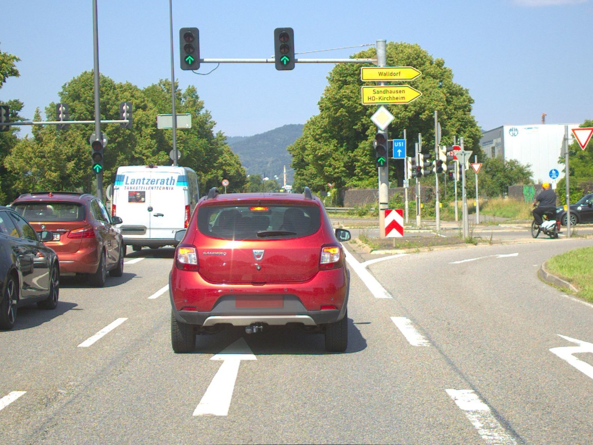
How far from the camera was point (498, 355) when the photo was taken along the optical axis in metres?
12.2

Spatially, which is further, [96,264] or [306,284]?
[96,264]

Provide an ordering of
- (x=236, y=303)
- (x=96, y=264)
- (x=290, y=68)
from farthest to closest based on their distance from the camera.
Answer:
1. (x=290, y=68)
2. (x=96, y=264)
3. (x=236, y=303)

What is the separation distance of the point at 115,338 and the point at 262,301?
2.35 m

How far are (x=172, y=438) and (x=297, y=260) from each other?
156 inches

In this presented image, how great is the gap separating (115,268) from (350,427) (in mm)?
13704

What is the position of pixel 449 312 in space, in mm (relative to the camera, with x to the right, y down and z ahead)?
(2002, 1171, 16575)

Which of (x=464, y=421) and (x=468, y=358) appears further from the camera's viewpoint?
(x=468, y=358)

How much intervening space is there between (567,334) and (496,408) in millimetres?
5032

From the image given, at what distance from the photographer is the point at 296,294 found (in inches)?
462

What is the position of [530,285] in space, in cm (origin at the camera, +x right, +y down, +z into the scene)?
(398, 106, 2155)

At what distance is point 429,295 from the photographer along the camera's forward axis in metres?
19.2

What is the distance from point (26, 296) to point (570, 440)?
832 cm

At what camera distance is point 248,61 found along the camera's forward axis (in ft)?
139

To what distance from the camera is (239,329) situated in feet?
41.3

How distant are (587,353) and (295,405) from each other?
13.6ft

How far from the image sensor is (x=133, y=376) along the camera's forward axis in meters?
10.8

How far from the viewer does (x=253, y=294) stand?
38.5 ft

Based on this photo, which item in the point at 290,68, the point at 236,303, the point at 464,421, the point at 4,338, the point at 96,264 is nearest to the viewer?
the point at 464,421

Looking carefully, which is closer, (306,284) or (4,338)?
(306,284)

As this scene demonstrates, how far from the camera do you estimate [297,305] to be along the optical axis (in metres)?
11.5

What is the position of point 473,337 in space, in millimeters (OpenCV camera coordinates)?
(1912, 1233, 13731)

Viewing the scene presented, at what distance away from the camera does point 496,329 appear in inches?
573
